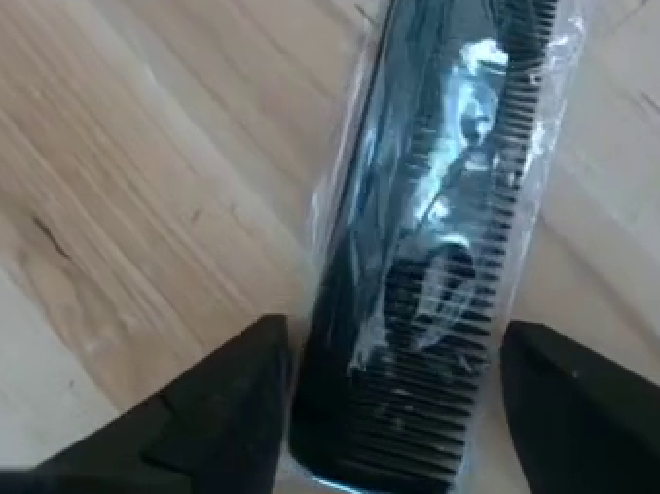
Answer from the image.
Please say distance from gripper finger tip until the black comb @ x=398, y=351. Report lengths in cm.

3 centimetres

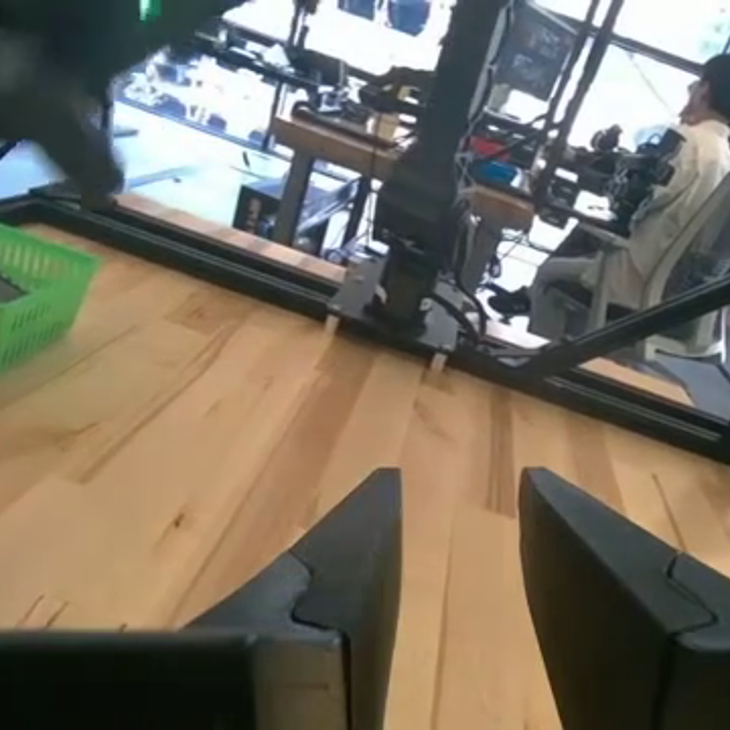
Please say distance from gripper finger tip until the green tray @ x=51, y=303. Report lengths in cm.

40 centimetres

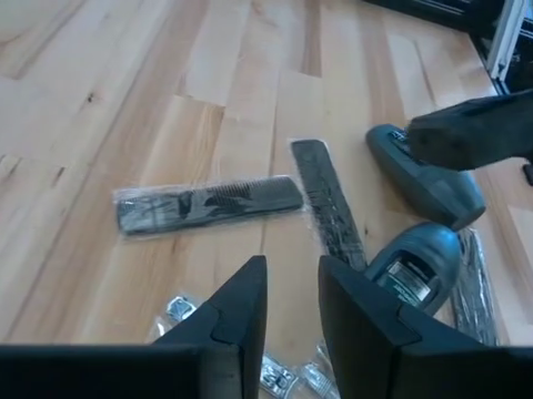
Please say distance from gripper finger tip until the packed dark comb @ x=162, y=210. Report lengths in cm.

15 centimetres

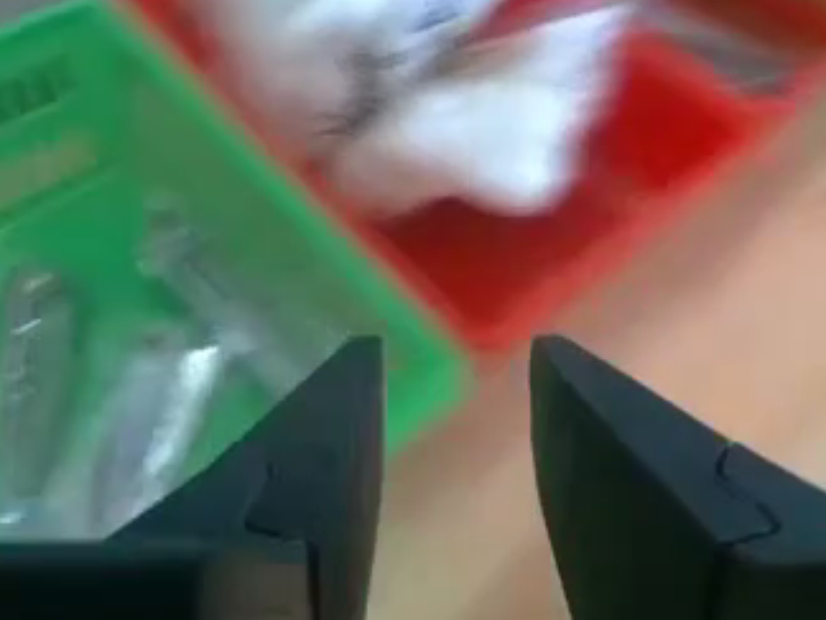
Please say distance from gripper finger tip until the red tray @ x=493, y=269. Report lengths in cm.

14 centimetres

